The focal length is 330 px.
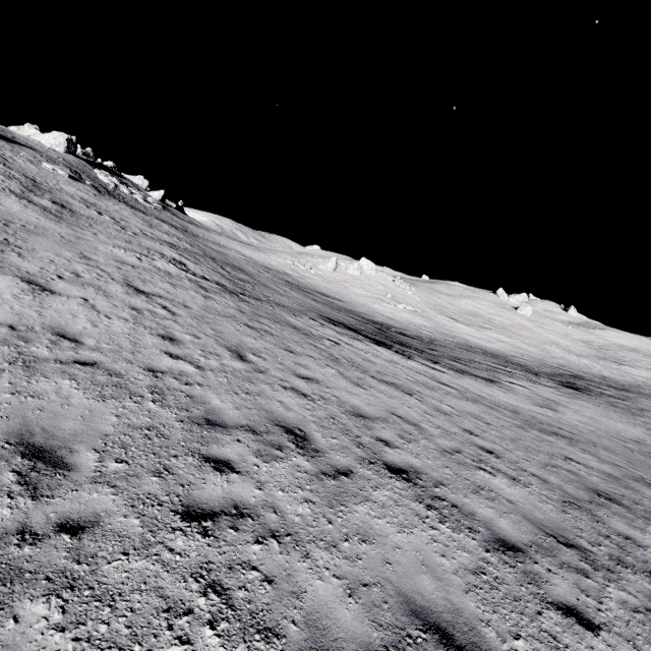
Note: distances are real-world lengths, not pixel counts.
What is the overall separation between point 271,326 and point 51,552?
1118 cm

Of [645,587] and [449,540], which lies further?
[645,587]

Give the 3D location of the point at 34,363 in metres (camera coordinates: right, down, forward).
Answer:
(-5.61, 0.73, 6.27)

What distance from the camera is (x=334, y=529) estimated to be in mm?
4867

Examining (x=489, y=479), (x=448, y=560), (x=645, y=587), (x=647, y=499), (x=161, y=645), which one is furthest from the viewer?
(x=647, y=499)

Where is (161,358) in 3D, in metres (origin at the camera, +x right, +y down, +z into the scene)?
(-4.11, 0.83, 8.14)

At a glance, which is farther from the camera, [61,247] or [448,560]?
[61,247]

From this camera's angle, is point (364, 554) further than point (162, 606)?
Yes

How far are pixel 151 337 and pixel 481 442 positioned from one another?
10196 millimetres

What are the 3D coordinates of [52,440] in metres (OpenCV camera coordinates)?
(-3.96, 1.67, 4.72)

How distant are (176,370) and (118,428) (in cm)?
252

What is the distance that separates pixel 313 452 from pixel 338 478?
769mm

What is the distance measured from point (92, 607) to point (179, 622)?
32.2 inches

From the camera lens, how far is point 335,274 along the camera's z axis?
51875 millimetres

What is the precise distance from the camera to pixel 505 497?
23.9 ft

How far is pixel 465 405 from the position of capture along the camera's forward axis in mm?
13195

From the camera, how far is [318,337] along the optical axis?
15.5 metres

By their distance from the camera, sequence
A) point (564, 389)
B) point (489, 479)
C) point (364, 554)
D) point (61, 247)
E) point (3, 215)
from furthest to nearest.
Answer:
point (564, 389), point (3, 215), point (61, 247), point (489, 479), point (364, 554)

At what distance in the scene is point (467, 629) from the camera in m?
4.06

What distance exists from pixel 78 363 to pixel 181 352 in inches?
94.6

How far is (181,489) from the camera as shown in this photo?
4.65 m

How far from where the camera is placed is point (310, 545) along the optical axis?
14.7 feet

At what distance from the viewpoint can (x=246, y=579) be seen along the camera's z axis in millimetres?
3768
